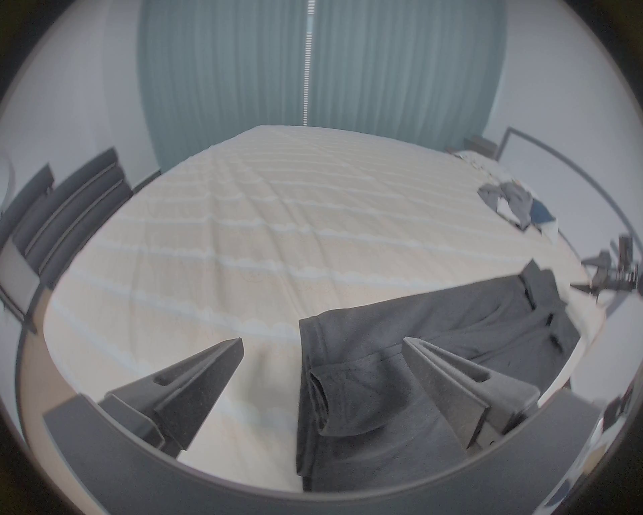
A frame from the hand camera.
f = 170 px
- If you measured from the camera, how much farther would pixel (201, 165) be than pixel (306, 398)? (Unit: cm)
- 32.2 centimetres
- If you measured from the camera, how much farther would pixel (449, 235) be than pixel (330, 288)? (Unit: cm)
- 9.3 centimetres
- If you measured from the camera, how much farther would pixel (466, 148) be than pixel (173, 179)? (Unit: cm)
- 85.6 centimetres
- How far back from the lens is pixel (199, 372)? (Unit: cm)
- 5.5 centimetres
- Measure the straight-line distance from pixel (173, 179) to pixel (449, 235). (Unit: cm)
- 69.3 centimetres
- Next, the distance between pixel (199, 372) and pixel (201, 165). (Unit: cm)
- 59.9 centimetres
- Measure how far pixel (330, 288) and pixel (466, 148) are from each other. (Unit: cm)
- 211.0 centimetres
